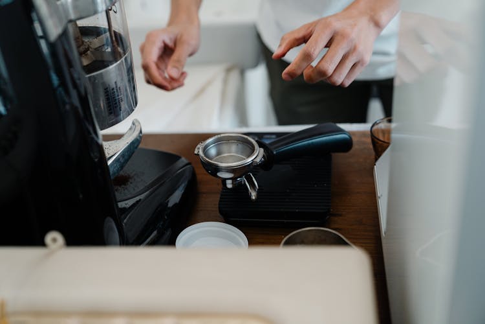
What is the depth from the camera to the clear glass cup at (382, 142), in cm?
70.8
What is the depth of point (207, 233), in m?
0.570
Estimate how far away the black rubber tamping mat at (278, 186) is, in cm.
60.4
